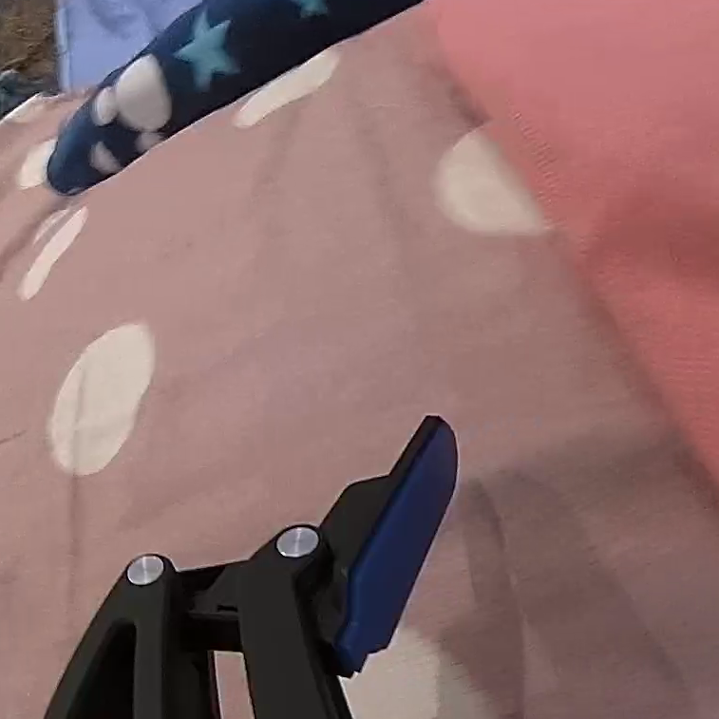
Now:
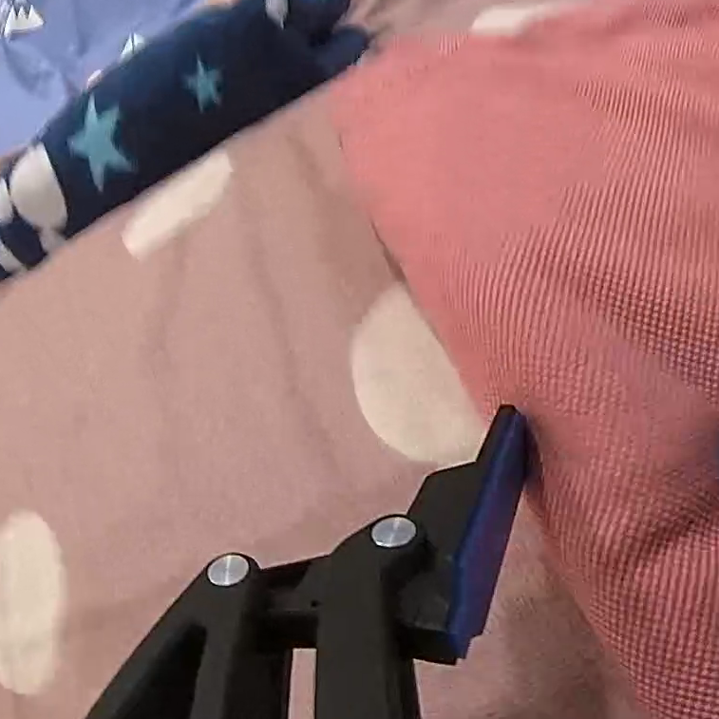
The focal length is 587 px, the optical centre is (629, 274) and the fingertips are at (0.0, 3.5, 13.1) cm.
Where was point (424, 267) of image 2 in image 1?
[521, 133]
